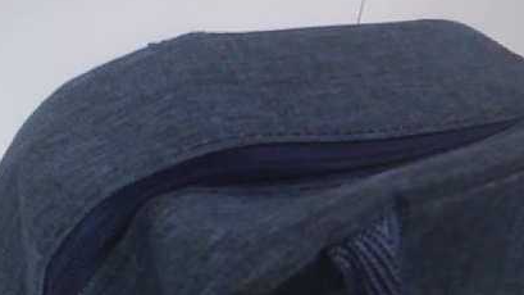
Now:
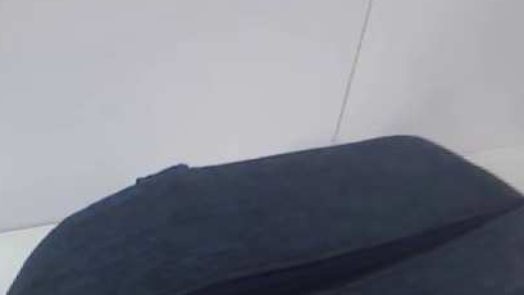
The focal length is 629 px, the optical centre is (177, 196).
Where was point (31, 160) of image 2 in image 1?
[20, 102]
